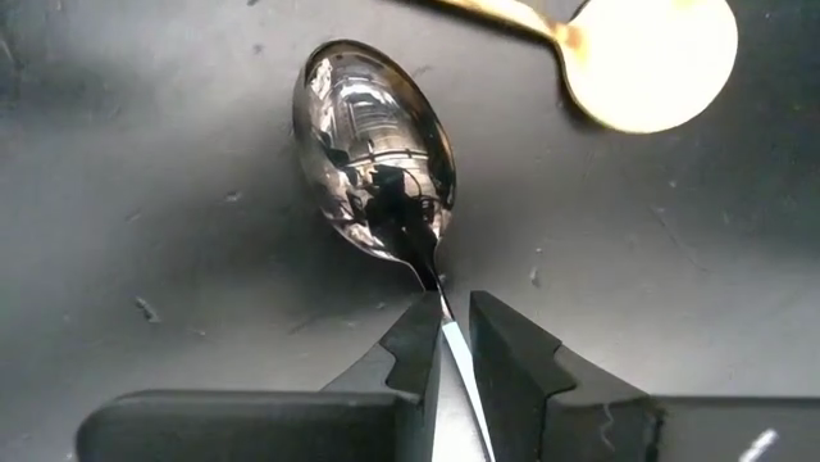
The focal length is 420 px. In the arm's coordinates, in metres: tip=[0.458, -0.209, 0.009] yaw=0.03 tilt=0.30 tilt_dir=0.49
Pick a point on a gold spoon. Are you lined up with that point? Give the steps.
Gold spoon: at (647, 51)
Spot straight below the gripper: (440, 295)
Offset right in the picture ≈ 0.056 m
Offset up in the picture ≈ 0.066 m
Picture right, in the arm's axes = (cos(yaw), sin(yaw)) = (cos(0.03), sin(0.03)) = (1.000, 0.030)
Picture up, in the arm's axes = (-sin(yaw), cos(yaw)) = (-0.030, 1.000)
Move = offset right × picture right + offset up × picture up = 0.056 × (1.000, 0.030) + 0.066 × (-0.030, 1.000) = (0.054, 0.068) m
Target = tip + move = (0.458, -0.209) + (0.054, 0.068) = (0.512, -0.141) m
Length of the move = √(0.054² + 0.068²) = 0.087 m
Lined up (within 0.02 m)? 0.087 ≥ 0.02, so no
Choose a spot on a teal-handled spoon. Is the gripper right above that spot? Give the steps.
Teal-handled spoon: at (372, 161)
Spot straight below the gripper: (440, 295)
Offset right in the picture ≈ -0.021 m
Offset up in the picture ≈ 0.039 m
Picture right, in the arm's axes = (cos(yaw), sin(yaw)) = (cos(0.03), sin(0.03)) = (1.000, 0.030)
Picture up, in the arm's axes = (-sin(yaw), cos(yaw)) = (-0.030, 1.000)
Move = offset right × picture right + offset up × picture up = -0.021 × (1.000, 0.030) + 0.039 × (-0.030, 1.000) = (-0.022, 0.038) m
Target = tip + move = (0.458, -0.209) + (-0.022, 0.038) = (0.436, -0.171) m
Length of the move = √((-0.022)² + 0.038²) = 0.044 m
Lined up (within 0.02 m)? 0.044 ≥ 0.02, so no
